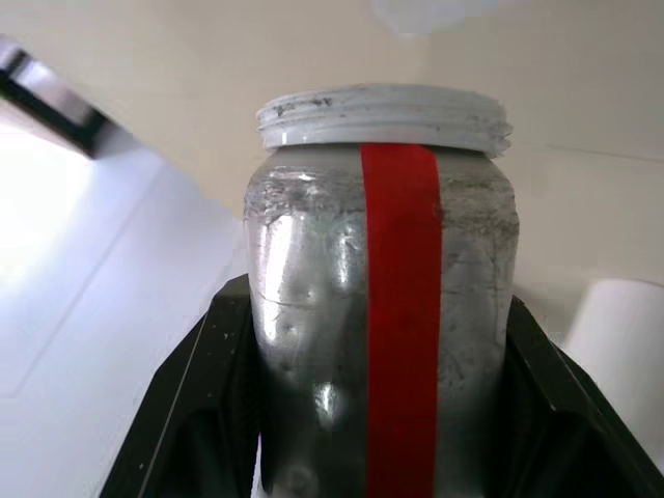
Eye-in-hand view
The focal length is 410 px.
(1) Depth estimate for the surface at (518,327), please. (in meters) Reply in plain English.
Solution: From the lens, the surface at (518,327) is about 0.068 meters away.
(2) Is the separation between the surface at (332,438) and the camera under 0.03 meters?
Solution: no
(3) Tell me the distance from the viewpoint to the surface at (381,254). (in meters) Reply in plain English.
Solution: The surface at (381,254) is at a depth of 0.055 meters.
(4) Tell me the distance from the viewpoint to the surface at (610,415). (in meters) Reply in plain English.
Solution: The camera sees the surface at (610,415) at a depth of 0.058 meters.
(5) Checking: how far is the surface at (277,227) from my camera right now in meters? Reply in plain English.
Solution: The surface at (277,227) lies at roughly 0.060 meters from the camera.
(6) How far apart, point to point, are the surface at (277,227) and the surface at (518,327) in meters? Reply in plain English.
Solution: The Euclidean distance from the surface at (277,227) to the surface at (518,327) measures 0.043 meters.
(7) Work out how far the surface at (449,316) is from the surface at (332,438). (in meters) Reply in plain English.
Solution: As the crow flies, the surface at (449,316) to the surface at (332,438) is 0.026 meters.
